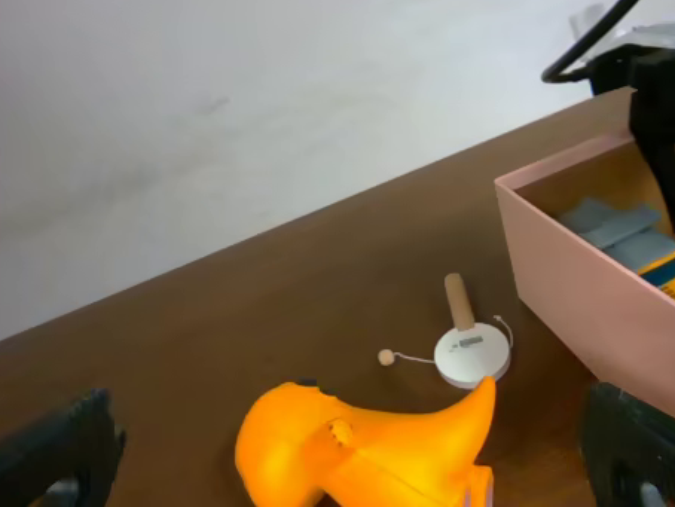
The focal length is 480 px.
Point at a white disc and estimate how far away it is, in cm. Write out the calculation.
Location: (473, 351)
Endpoints: (437, 367), (510, 342)
Span in the image = √((510 − 437)² + (367 − 342)²) = 77 px
Actual span ≈ 5.1 cm
Distance = focal length × actual span ÷ span in the image = 480 × 5.1 ÷ 77 = 31.8 cm
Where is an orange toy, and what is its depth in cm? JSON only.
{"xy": [320, 446], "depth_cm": 23.6}
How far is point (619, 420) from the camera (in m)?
0.082
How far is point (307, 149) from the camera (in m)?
0.601
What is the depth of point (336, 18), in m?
0.544
